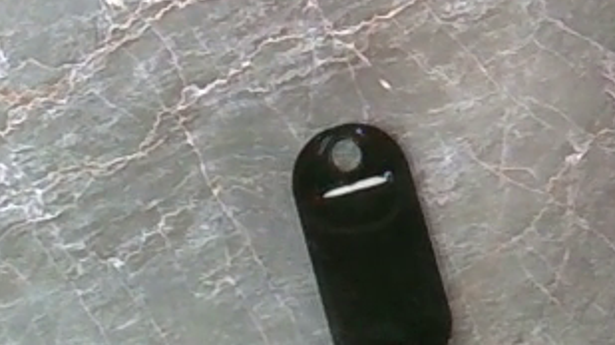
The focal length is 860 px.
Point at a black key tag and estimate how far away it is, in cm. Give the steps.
Pixel: (355, 192)
Edges: (313, 262), (426, 231)
Size in pixels = sqrt((426 - 313)^2 + (262 - 231)^2) = 117 px
Real size: about 2.1 cm
Depth = focal length * real size / size in pixels = 860 * 2.1 / 117 = 15.4 cm
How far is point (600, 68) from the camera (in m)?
0.161
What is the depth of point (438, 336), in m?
0.155
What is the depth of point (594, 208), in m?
0.159
